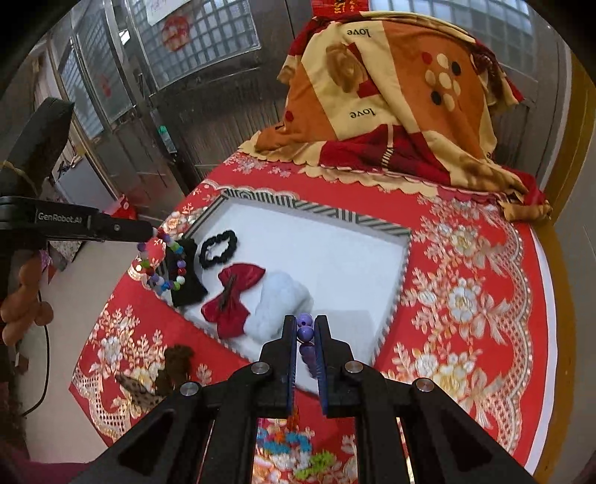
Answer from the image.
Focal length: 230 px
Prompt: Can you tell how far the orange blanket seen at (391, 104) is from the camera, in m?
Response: 0.377 metres

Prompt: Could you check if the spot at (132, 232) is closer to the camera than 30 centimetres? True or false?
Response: true

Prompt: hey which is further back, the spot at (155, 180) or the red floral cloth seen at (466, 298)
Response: the spot at (155, 180)

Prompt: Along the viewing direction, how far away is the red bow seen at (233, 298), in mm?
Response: 283 millimetres

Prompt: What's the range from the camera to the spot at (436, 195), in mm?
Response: 358 millimetres

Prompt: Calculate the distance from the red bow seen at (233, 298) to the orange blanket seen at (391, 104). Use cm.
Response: 48.7 centimetres

